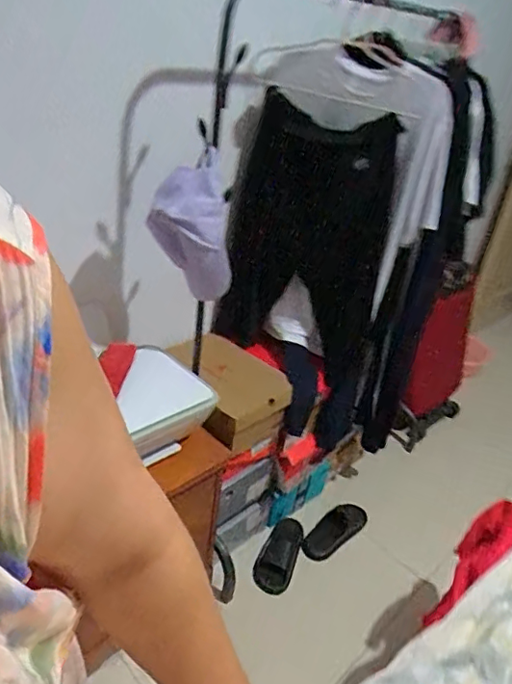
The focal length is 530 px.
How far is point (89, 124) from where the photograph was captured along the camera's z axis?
1154 mm

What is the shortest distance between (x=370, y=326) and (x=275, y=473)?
1.681 feet

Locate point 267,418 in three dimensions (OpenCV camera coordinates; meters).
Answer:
(0.028, 0.196, 1.373)

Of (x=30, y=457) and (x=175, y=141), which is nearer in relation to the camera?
(x=30, y=457)

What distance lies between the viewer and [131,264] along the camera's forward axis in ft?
4.145

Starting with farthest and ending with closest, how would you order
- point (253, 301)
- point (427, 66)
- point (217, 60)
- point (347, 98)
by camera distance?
point (253, 301) → point (347, 98) → point (427, 66) → point (217, 60)

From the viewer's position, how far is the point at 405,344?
5.221 feet

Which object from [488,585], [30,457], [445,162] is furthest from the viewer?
[445,162]

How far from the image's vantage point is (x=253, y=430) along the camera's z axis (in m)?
1.374

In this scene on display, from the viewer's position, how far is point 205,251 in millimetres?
1065

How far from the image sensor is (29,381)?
234 millimetres

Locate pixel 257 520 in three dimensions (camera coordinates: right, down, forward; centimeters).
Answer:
(0.4, 51.9, 155.4)

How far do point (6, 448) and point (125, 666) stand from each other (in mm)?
1313

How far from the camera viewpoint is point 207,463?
1.240 m

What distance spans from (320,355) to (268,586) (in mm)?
660

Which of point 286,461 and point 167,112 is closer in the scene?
point 167,112

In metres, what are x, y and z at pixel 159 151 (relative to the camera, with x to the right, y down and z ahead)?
(-0.201, -0.395, 1.110)

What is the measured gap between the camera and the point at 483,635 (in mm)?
807

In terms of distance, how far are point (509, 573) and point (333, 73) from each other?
44.24 inches

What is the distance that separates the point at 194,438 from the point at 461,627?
649 millimetres

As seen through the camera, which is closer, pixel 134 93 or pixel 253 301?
pixel 134 93

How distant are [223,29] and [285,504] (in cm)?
125.6

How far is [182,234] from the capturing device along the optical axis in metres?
1.050
